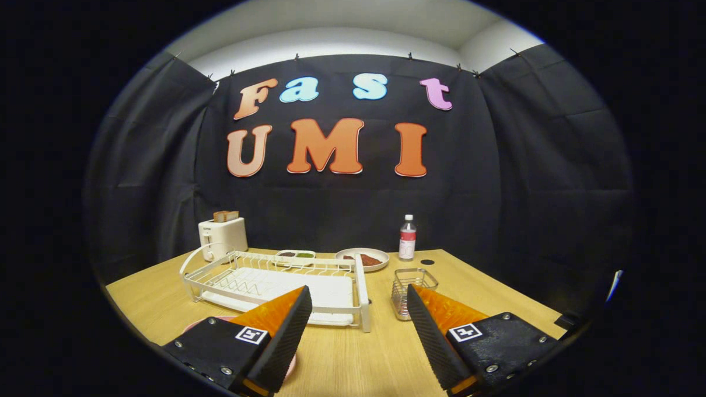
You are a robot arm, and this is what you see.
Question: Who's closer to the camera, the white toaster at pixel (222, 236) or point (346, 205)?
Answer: white toaster at pixel (222, 236)

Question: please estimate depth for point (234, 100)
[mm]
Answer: 844

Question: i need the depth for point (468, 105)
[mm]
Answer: 806

